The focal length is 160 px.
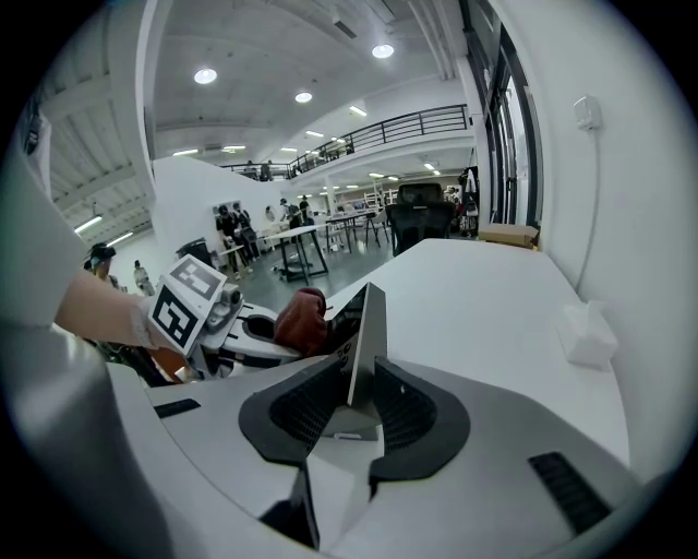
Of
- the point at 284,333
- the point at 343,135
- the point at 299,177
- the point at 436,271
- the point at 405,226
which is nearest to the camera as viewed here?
the point at 284,333

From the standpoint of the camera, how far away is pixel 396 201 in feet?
3.808

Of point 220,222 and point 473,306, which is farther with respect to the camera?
point 220,222

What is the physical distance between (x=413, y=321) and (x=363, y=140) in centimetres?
604.1

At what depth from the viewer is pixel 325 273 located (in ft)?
8.397

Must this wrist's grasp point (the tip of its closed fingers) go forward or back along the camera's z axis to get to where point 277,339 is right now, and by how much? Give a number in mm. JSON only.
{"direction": "forward", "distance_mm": 78}

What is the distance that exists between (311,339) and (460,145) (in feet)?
17.604

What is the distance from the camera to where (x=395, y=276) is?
47.8 cm

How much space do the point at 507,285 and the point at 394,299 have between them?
31.6 cm

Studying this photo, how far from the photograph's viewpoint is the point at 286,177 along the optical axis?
537.1 cm

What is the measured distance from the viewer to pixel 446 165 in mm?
4083

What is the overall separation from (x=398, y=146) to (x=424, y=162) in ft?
3.132

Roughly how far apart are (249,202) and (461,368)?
555.9 cm

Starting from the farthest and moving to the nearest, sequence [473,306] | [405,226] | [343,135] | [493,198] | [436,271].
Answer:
[343,135] → [493,198] → [405,226] → [436,271] → [473,306]

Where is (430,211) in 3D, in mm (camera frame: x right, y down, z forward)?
(528, -483, 1085)

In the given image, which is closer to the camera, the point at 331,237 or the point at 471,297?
the point at 471,297

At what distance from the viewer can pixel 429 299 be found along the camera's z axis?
35.5 centimetres

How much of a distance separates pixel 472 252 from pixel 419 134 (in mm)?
5004

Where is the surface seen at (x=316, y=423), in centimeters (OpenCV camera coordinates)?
(-2.3, 8.4, 7.5)

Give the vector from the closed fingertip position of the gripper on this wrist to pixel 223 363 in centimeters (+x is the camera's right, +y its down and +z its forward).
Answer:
(-16.1, 5.3, 5.2)

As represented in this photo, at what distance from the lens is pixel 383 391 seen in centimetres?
8.6

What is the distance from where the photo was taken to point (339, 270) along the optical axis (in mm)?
2618

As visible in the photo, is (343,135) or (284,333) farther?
(343,135)

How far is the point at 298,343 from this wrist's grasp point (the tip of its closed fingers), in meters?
0.106

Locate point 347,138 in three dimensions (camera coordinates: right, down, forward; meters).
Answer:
(-0.322, -4.562, 4.401)

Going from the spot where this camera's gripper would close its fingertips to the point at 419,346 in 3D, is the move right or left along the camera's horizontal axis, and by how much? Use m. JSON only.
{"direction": "right", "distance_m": 0.106}

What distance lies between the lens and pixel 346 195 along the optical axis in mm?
5336
